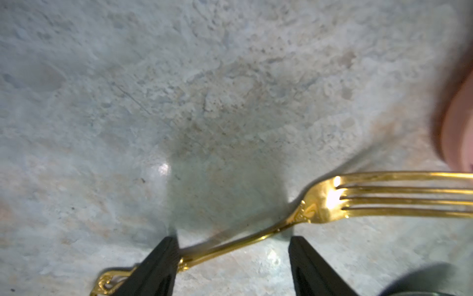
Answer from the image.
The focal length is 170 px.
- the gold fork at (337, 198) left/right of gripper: Right.
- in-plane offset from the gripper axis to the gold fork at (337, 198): 57 mm to the right, 25 mm up.
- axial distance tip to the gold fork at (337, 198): 7 mm.
